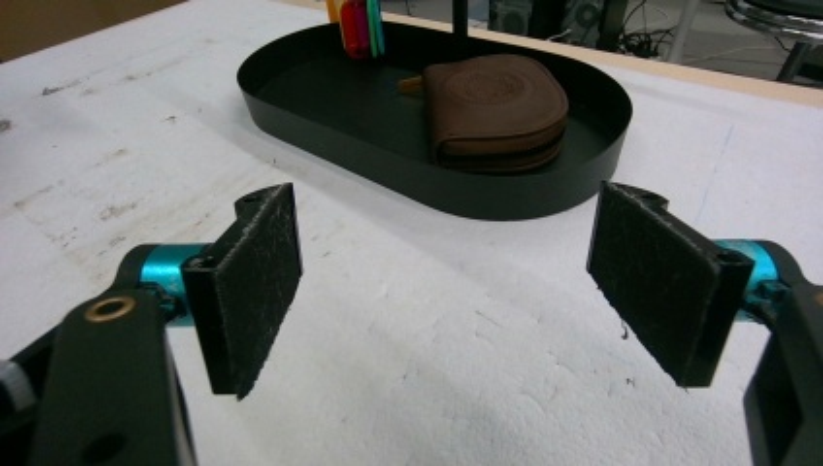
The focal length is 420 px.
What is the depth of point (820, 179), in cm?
22.6
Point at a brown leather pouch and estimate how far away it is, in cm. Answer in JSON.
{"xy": [495, 96], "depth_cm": 25.9}
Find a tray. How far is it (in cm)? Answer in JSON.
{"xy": [327, 103], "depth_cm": 33.2}
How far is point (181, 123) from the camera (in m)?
0.335
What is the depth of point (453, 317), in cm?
18.4
